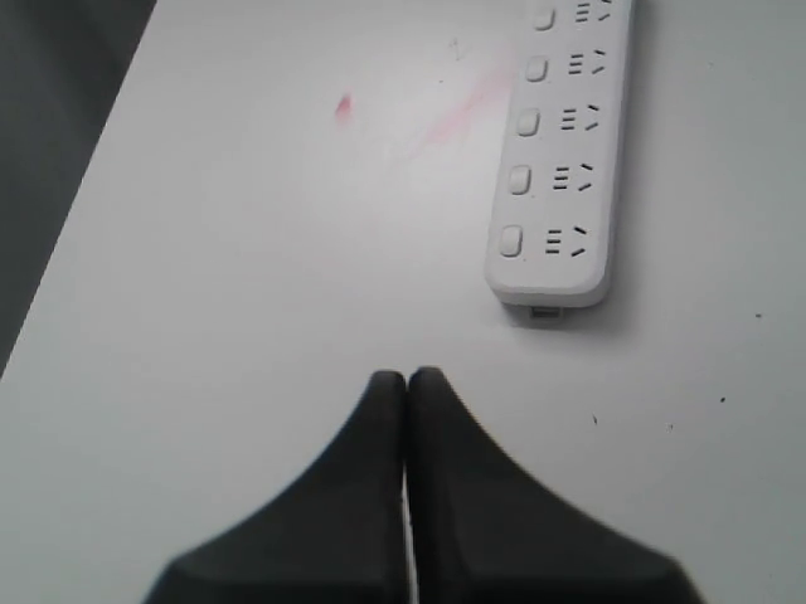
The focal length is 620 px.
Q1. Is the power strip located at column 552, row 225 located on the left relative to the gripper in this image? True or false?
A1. false

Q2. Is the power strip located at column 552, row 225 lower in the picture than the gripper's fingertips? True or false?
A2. false

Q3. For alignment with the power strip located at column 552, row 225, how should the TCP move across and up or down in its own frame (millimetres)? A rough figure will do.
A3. right: 88; down: 30

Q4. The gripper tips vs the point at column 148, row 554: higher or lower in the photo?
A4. higher

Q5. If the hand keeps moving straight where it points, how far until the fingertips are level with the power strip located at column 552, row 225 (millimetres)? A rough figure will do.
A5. 252

